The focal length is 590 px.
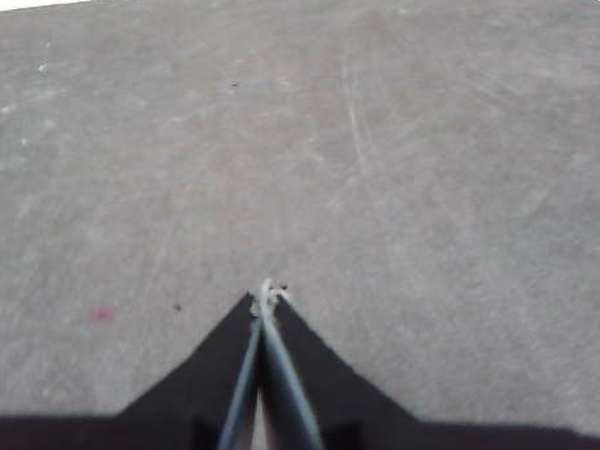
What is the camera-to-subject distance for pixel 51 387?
0.845ft

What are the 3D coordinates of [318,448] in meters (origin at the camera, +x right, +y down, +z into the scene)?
(0.002, 0.028, 0.077)

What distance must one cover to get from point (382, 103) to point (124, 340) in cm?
27.0

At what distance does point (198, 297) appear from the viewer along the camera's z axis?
0.298m

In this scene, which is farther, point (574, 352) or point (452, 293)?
point (452, 293)

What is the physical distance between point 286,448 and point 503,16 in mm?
577

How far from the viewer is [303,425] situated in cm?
8.4

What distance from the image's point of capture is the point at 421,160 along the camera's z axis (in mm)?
387

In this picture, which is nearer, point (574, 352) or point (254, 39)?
point (574, 352)

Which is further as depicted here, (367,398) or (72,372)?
(72,372)

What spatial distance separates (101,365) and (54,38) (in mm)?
449

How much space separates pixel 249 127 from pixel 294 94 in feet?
0.197

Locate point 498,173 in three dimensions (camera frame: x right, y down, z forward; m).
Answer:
(0.123, -0.032, 0.373)

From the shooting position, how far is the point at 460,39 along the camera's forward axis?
542mm

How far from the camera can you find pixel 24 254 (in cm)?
32.8

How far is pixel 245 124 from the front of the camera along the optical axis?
43.4 cm

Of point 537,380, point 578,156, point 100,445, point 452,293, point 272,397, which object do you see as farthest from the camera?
point 578,156

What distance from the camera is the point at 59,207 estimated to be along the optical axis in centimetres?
36.1

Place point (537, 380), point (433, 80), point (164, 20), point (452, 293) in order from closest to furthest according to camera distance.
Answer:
point (537, 380) < point (452, 293) < point (433, 80) < point (164, 20)

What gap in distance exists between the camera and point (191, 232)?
33.8 centimetres

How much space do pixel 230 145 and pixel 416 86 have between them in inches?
6.39

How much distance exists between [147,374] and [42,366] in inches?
1.94

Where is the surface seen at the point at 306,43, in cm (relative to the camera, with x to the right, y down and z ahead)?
(0.6, -17.3, 55.3)
